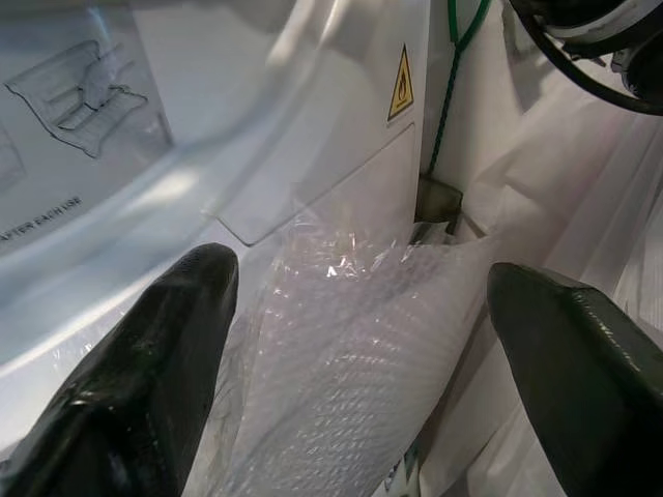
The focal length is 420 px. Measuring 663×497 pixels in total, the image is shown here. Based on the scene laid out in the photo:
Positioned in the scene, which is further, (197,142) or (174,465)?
(197,142)

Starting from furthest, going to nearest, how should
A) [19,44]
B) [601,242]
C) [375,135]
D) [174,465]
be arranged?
[601,242], [375,135], [19,44], [174,465]

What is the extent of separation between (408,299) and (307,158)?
10.6 centimetres

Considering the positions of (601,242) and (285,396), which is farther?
(601,242)

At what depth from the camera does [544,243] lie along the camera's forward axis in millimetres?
408

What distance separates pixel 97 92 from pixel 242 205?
0.217 feet

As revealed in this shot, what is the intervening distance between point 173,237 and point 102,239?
2.5cm

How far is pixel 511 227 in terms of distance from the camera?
0.422 metres

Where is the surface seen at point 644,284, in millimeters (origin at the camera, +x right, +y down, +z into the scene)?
(239, 30, 322)

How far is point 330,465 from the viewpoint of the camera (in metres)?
0.238

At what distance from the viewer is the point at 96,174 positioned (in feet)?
0.495

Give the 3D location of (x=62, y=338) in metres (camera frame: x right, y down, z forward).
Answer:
(-0.090, 0.031, 0.138)

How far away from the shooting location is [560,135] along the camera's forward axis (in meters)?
0.371

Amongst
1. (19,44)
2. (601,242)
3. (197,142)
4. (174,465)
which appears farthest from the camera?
(601,242)

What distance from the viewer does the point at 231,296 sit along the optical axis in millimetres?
99

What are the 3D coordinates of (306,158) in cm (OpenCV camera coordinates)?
(-1.4, -4.2, 20.3)

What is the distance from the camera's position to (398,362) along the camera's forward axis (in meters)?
0.249

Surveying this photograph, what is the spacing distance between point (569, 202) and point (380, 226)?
0.223 m

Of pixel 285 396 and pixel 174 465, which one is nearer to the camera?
pixel 174 465

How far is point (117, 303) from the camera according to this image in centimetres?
14.8

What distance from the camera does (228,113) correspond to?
7.28 inches

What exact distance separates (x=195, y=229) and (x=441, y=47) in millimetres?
313

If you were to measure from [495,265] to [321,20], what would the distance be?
0.148 meters
